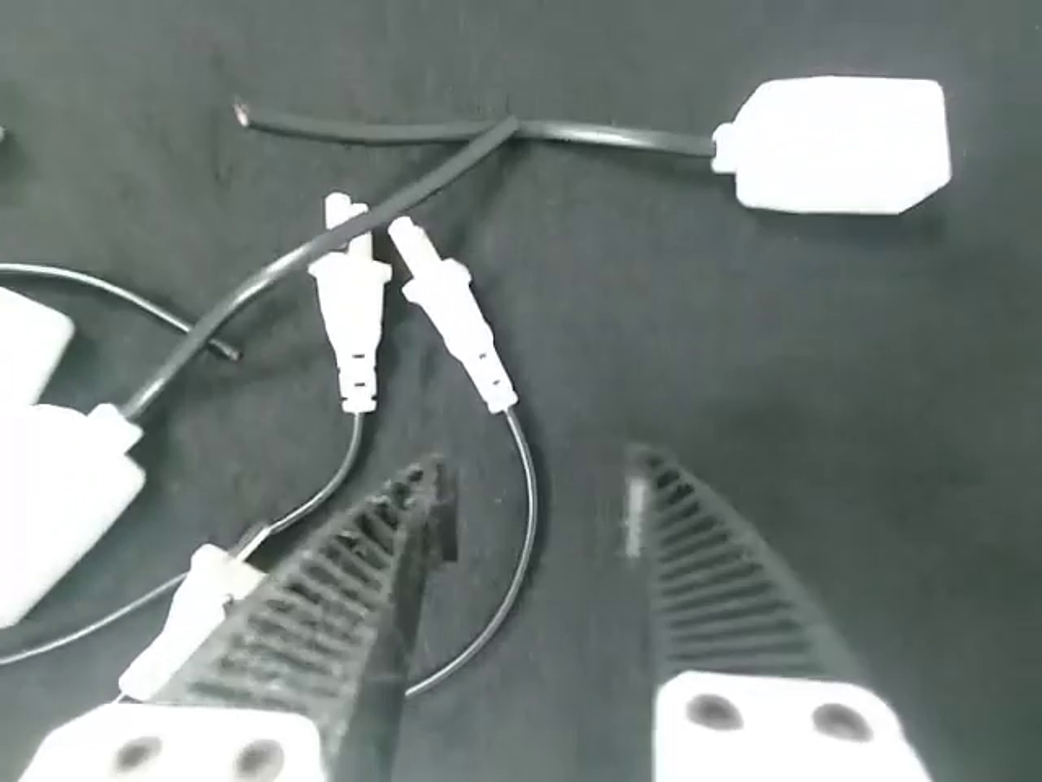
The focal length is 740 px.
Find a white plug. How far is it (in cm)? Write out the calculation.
Pixel: (440, 285)
Opposite edges: (392, 224), (513, 388)
Size in the image = sqrt((513 - 392)^2 + (388 - 224)^2) = 204 px
Actual size: about 5.3 cm
Depth = focal length * actual size / size in the image = 740 * 5.3 / 204 = 19.2 cm
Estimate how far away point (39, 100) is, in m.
0.203
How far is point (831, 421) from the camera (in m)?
0.194
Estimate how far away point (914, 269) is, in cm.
20.2
